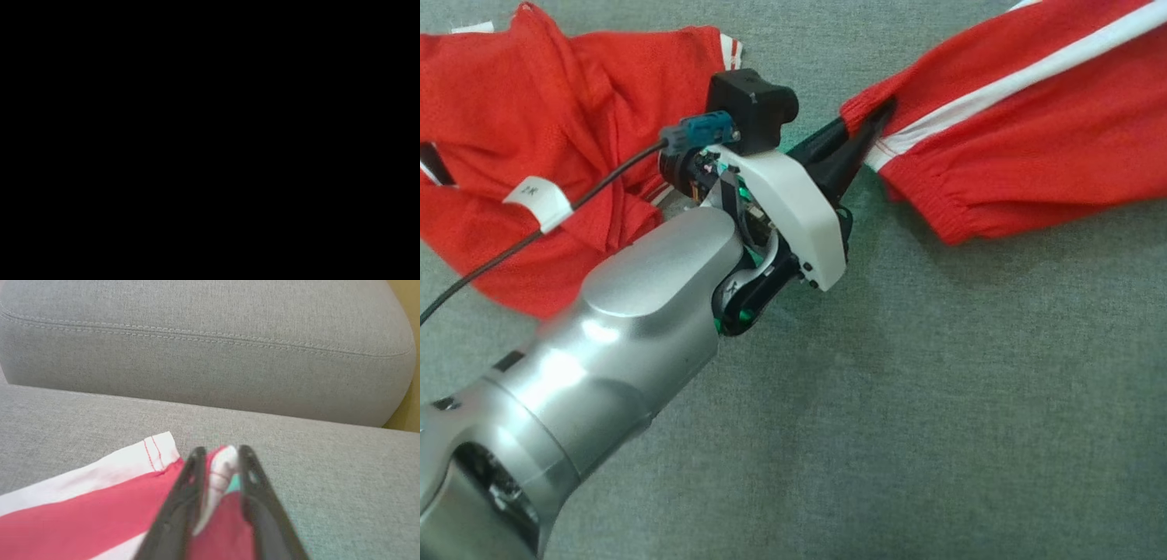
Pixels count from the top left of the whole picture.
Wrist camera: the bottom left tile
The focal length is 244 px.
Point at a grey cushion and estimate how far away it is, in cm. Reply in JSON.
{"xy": [199, 335], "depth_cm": 27.0}
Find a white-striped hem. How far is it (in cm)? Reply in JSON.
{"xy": [160, 451], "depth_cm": 13.7}
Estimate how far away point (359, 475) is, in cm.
15.1
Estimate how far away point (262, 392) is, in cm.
29.7
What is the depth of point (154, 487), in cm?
12.4
